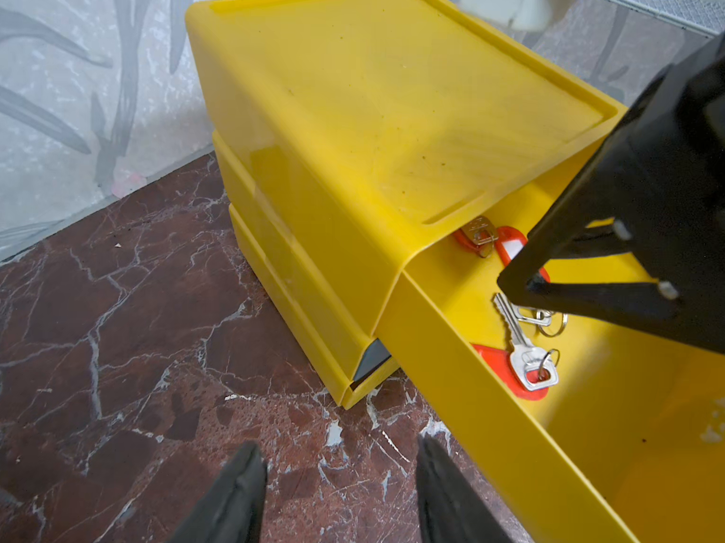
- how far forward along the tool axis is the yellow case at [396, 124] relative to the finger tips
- 4 in.
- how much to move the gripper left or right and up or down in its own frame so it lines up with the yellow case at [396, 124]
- 1 in right / 3 in up.
